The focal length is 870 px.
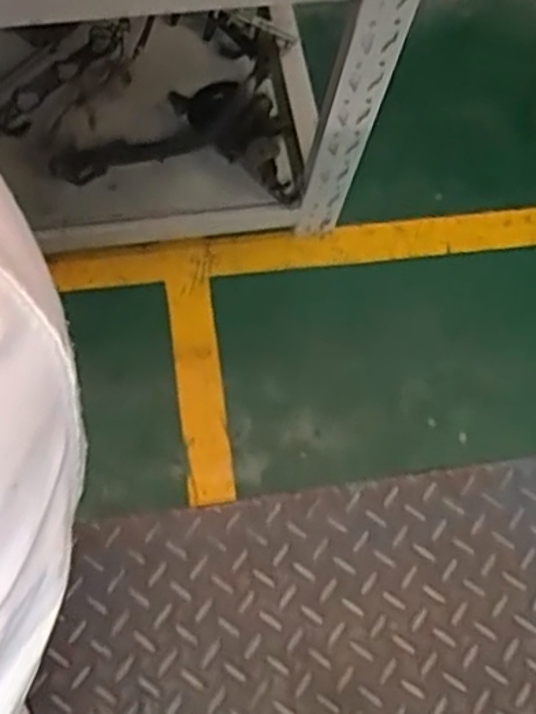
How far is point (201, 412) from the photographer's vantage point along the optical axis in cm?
160.6

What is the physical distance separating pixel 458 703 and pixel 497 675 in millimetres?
45

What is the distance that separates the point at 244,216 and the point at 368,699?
1.01 meters

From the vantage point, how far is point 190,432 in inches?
62.35

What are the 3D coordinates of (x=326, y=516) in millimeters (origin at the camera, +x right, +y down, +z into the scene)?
(56, 155, 881)

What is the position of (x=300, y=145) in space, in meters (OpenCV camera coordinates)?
(0.062, -0.405, 1.653)

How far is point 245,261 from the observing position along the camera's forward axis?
170.4 centimetres

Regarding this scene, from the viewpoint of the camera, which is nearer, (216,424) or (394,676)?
(394,676)

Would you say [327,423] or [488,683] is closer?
[488,683]

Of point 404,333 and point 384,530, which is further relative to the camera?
point 404,333

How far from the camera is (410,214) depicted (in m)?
1.77

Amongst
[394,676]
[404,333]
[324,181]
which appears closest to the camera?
[394,676]

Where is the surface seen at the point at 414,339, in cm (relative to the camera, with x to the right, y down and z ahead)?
(28.6, -3.6, 173.3)

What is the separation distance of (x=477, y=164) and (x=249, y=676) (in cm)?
126.9

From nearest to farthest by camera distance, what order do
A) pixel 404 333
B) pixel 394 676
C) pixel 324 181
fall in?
pixel 394 676 → pixel 324 181 → pixel 404 333

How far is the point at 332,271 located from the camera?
173.4 cm

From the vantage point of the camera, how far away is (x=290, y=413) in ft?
5.37

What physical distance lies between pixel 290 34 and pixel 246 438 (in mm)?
784

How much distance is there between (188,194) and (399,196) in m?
0.43

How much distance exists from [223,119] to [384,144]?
0.34m

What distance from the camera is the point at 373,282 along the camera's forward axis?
1749 millimetres

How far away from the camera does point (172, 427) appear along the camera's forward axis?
5.316 ft

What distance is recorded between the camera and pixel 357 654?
0.84 meters
